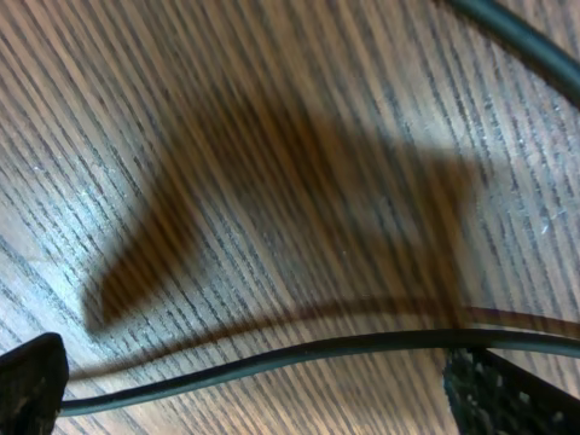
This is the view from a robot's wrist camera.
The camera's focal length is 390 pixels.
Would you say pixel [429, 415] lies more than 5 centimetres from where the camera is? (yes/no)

yes

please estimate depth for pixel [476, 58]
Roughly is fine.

8 centimetres

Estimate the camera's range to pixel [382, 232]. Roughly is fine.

9 centimetres

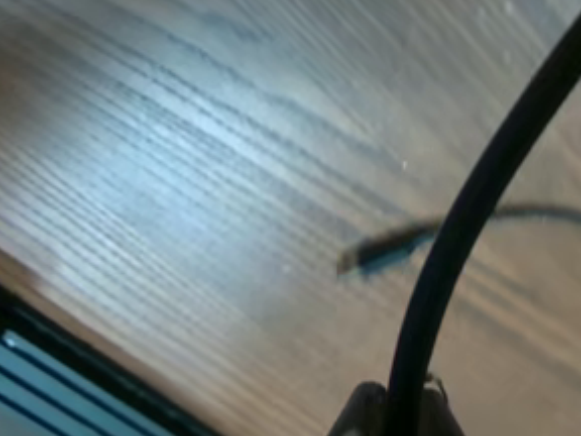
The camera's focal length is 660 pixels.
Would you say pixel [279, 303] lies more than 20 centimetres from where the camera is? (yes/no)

yes

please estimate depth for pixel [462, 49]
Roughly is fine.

25 centimetres

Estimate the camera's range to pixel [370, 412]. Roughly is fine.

8 centimetres

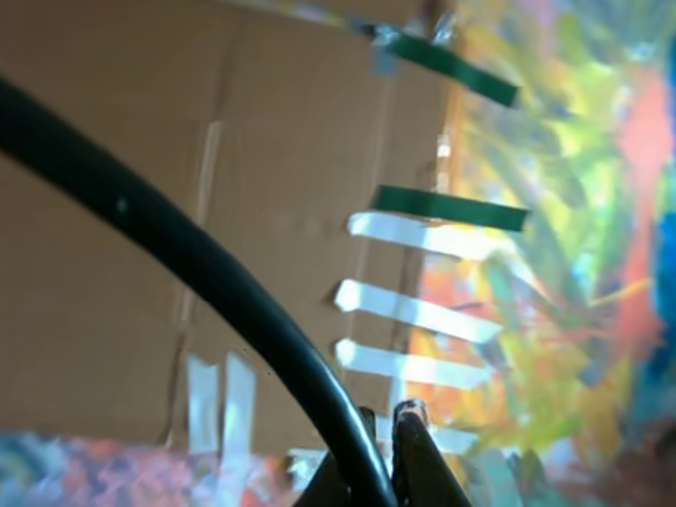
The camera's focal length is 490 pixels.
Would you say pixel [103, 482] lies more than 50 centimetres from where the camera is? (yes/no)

yes

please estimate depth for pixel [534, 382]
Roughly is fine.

95 centimetres

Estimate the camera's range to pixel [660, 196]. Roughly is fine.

95 centimetres

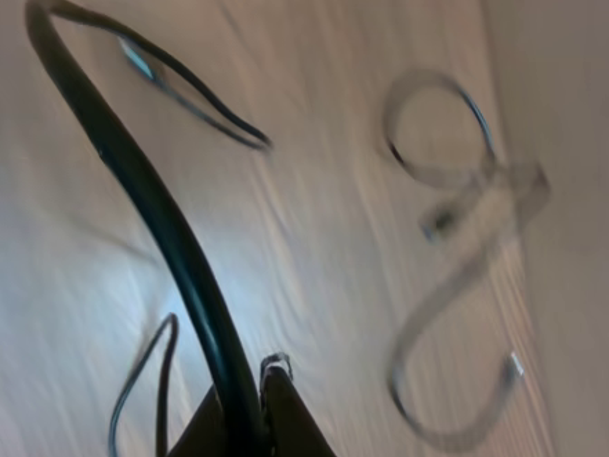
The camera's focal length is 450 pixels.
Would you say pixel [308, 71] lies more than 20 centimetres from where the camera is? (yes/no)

yes

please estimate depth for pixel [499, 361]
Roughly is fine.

51 centimetres

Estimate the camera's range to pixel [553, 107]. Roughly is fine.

49 centimetres

